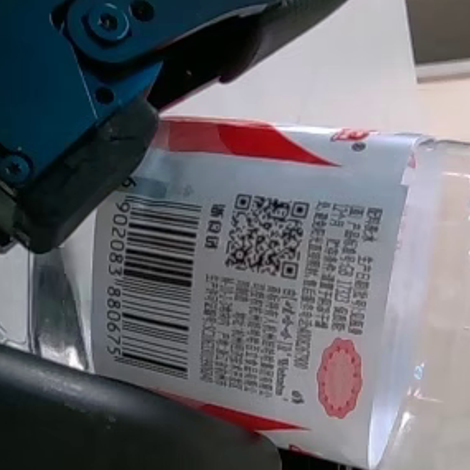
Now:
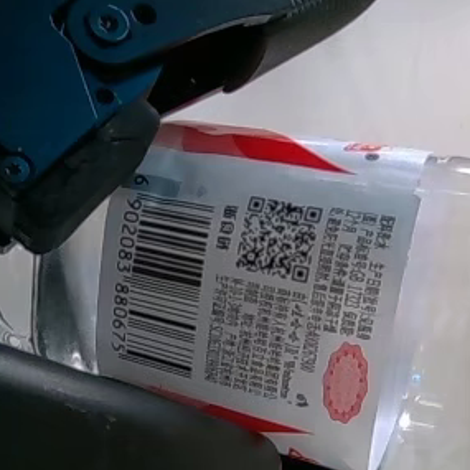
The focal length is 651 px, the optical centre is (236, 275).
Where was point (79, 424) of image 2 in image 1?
on the gripper
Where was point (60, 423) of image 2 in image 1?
on the gripper
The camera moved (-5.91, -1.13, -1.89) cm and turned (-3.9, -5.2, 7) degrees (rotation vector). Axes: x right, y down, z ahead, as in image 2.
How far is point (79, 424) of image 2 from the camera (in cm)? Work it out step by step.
In image 1: it moves with the camera, so can't triangulate
Depth ~ 6.4 cm
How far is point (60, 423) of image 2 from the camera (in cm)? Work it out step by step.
In image 1: it moves with the camera, so can't triangulate
Depth ~ 6.3 cm
